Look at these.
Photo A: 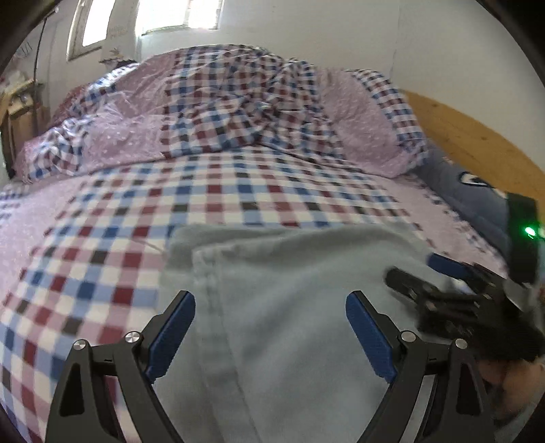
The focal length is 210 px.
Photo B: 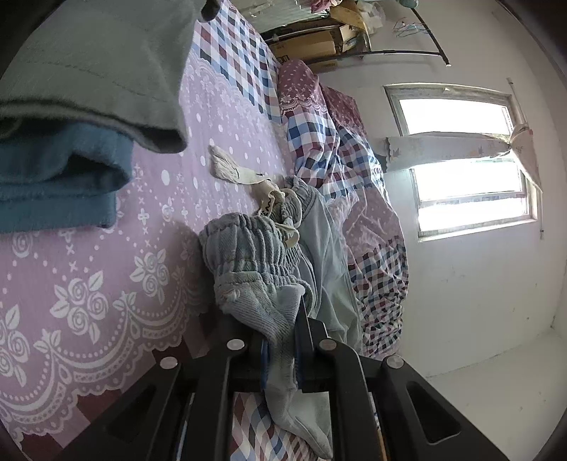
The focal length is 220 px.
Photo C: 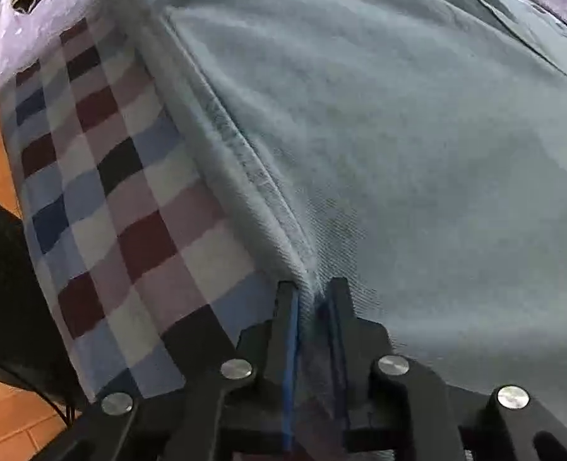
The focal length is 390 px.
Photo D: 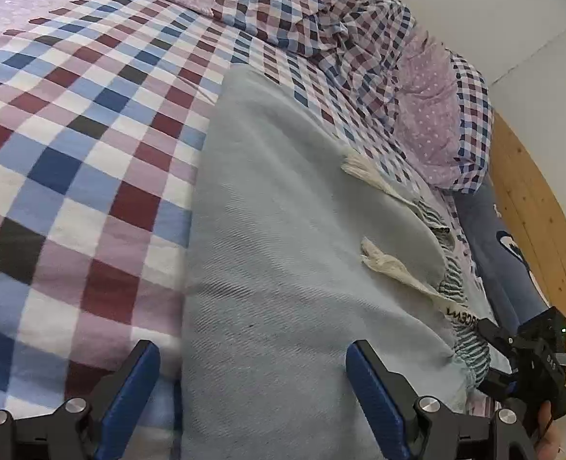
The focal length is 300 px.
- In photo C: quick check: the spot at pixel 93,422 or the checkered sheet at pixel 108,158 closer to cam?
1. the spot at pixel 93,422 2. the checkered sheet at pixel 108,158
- 1. the spot at pixel 93,422
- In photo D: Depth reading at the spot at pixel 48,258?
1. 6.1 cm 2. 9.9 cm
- 2. 9.9 cm
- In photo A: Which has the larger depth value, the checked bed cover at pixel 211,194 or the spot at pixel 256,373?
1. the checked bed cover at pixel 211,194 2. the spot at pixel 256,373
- 1. the checked bed cover at pixel 211,194
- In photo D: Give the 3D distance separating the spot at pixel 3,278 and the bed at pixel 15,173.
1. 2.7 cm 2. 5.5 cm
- 2. 5.5 cm
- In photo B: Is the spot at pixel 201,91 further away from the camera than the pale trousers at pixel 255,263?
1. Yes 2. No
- 1. Yes
